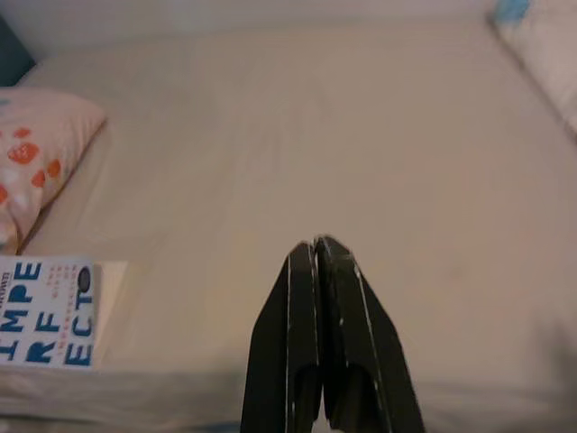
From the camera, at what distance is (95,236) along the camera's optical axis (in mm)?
585

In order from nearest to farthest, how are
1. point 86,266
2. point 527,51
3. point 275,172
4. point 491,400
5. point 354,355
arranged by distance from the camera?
point 354,355, point 491,400, point 86,266, point 275,172, point 527,51

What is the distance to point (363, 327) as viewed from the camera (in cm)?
7.1

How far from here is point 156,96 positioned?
0.822m

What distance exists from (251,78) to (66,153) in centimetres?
39.9

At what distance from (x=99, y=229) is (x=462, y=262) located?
21.41 inches

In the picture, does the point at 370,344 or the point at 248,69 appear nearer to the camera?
the point at 370,344

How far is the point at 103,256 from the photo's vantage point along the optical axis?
0.554 m

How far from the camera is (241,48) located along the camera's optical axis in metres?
0.901

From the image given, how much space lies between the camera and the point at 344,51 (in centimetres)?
85.0

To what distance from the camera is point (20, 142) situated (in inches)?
24.85

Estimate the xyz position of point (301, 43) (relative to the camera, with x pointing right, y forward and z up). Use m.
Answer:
(0.025, 0.886, 0.410)

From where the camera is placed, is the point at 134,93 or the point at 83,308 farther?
the point at 134,93

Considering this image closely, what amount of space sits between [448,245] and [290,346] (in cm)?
49.7

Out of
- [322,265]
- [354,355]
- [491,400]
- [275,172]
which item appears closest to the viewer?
[354,355]

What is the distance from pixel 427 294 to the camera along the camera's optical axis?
0.472 metres

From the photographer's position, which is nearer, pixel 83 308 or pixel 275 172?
pixel 83 308

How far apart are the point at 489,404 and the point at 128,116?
2.630 ft

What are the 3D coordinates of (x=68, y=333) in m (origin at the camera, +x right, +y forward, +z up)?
(-0.293, 0.492, -0.154)

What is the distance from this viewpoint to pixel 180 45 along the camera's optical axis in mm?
949

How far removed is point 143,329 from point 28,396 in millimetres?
213

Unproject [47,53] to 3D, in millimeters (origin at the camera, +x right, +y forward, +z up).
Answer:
(-661, 1011, 442)

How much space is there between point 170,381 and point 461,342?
13.85 inches
